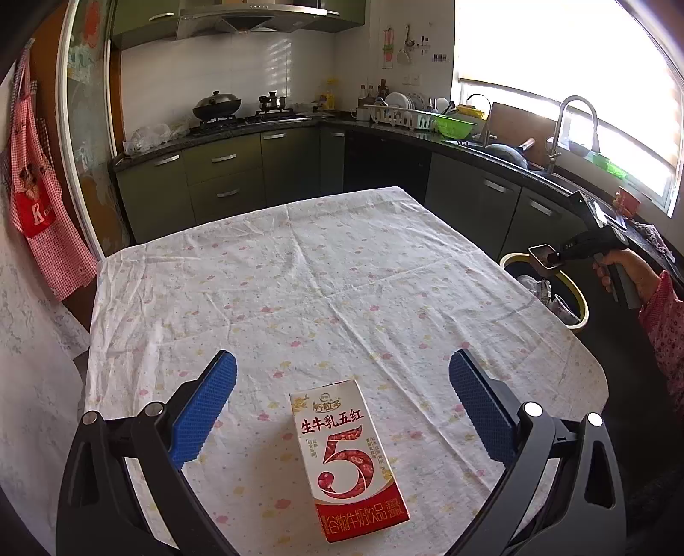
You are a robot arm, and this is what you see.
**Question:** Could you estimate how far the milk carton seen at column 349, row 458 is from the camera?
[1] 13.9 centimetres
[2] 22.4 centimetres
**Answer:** 1

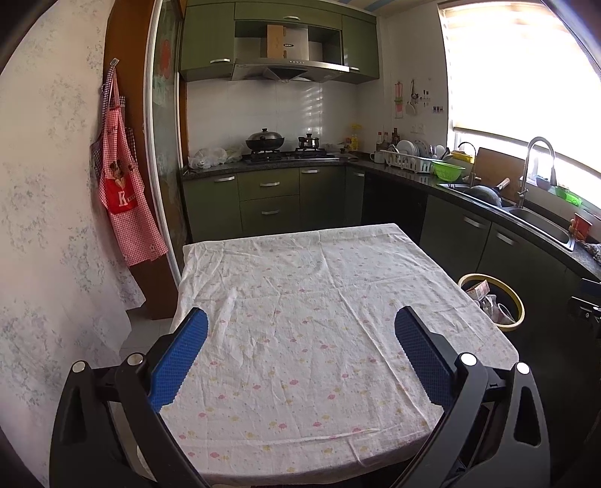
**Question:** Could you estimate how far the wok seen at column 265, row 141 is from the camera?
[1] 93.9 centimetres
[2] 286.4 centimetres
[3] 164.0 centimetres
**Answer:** 3

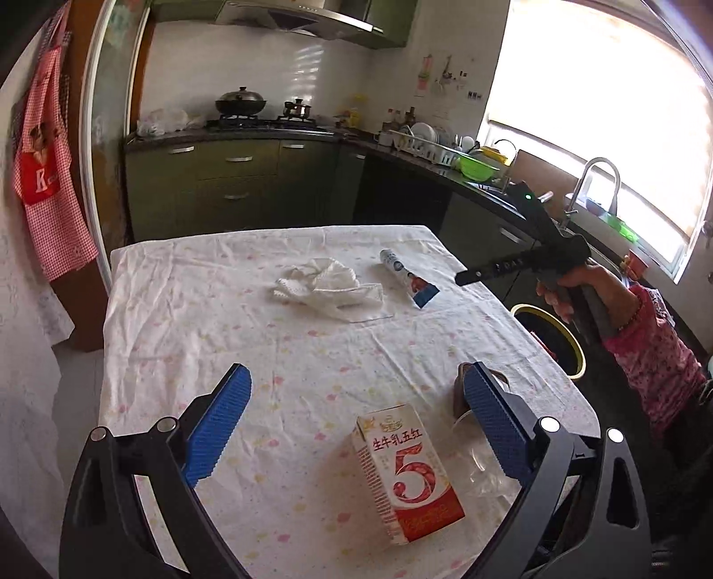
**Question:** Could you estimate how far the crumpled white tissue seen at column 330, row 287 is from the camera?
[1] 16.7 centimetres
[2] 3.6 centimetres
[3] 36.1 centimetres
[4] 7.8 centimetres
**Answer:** 3

